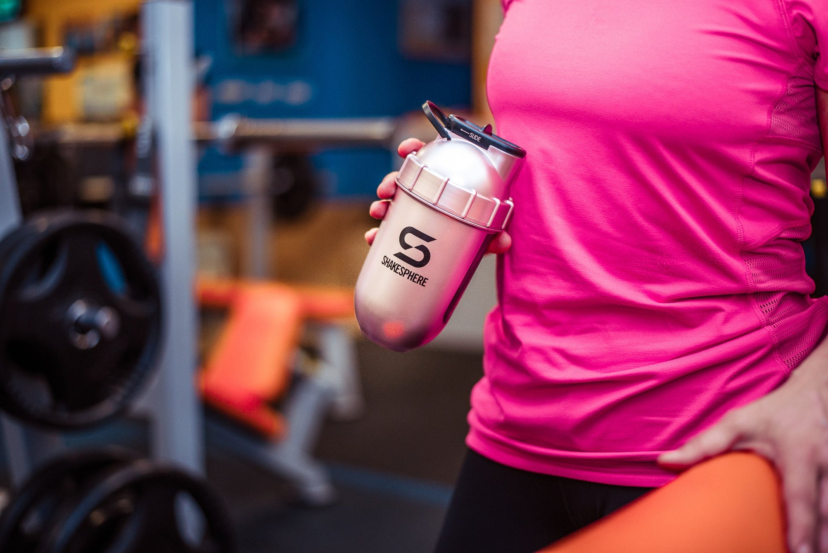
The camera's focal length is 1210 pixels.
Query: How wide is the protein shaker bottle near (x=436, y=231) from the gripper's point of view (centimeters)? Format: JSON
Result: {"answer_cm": 8.8}
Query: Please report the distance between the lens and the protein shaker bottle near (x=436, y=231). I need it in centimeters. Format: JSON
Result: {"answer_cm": 100.3}
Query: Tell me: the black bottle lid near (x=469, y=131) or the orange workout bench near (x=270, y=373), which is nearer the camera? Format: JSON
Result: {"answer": "black bottle lid"}
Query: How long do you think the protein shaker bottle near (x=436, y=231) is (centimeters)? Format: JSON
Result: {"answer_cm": 20.2}
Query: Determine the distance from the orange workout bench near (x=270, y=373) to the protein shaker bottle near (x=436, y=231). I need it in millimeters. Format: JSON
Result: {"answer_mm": 1756}
